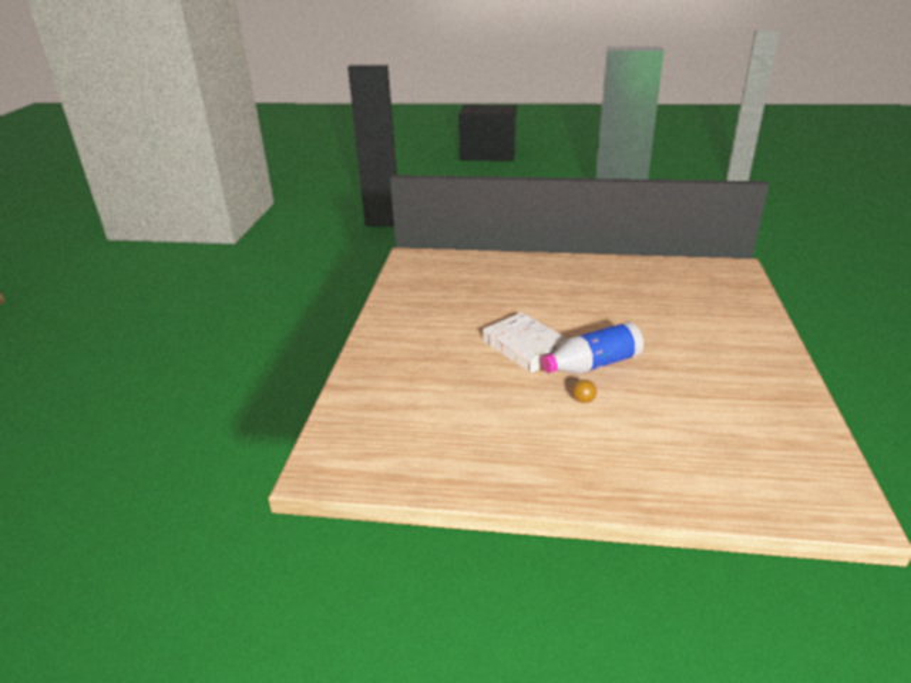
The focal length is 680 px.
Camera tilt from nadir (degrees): 57
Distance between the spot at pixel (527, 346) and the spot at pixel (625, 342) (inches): 6.3
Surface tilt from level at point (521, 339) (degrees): 0
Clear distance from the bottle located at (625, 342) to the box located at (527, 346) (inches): 0.4
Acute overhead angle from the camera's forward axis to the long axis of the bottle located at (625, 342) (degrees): 66
